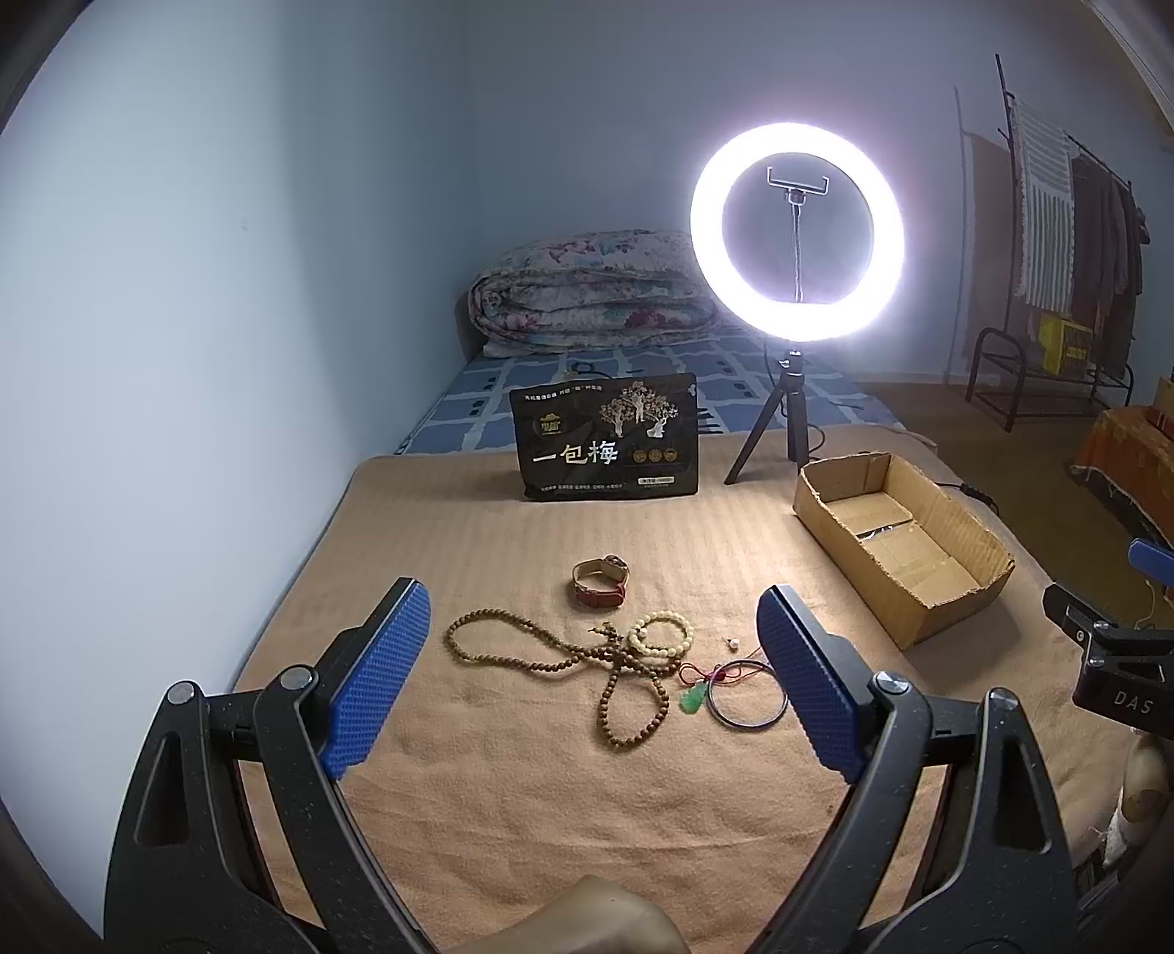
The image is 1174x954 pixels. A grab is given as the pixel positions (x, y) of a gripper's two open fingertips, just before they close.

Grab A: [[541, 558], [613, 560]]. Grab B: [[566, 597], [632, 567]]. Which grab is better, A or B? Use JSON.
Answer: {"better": "B", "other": "slips"}

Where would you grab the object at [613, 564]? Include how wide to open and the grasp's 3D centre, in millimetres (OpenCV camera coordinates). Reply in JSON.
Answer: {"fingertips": [[565, 586], [639, 580]], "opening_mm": 78, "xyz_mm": [15, 126, 462]}

